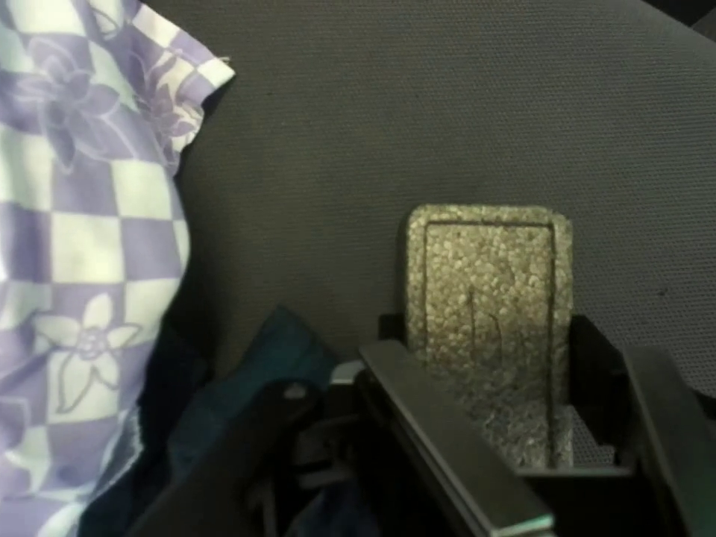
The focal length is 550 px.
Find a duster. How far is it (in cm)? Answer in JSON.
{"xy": [490, 283], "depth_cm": 16.2}
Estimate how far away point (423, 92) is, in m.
0.199
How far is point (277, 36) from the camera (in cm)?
19.9
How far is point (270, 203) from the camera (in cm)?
19.8
